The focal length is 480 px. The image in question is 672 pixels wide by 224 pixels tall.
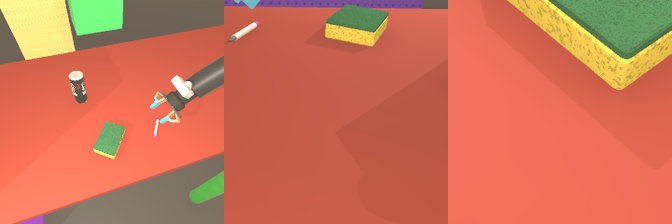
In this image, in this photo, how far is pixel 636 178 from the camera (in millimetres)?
203

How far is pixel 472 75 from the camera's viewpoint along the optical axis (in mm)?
232

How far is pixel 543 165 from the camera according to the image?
20.4cm

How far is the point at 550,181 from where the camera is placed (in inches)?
7.86
